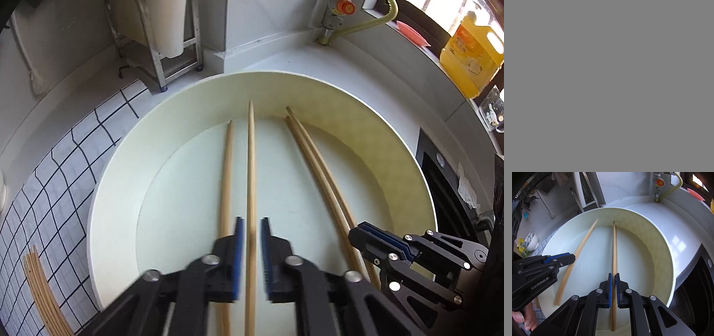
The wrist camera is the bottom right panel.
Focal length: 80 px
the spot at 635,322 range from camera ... 4.0 cm
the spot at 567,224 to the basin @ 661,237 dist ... 23.2 cm
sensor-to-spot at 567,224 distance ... 18.0 cm
